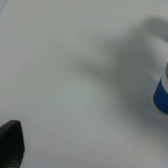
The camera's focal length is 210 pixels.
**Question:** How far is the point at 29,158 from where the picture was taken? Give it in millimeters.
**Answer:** 383 millimeters.

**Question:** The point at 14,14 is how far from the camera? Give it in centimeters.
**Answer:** 61.6 centimeters.

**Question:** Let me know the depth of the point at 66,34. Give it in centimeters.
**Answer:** 57.0 centimeters.

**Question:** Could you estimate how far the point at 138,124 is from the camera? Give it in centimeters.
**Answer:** 42.2 centimeters.

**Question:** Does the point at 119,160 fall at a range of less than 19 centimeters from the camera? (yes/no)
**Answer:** No.

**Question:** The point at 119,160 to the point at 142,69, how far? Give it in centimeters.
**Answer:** 22.2 centimeters.

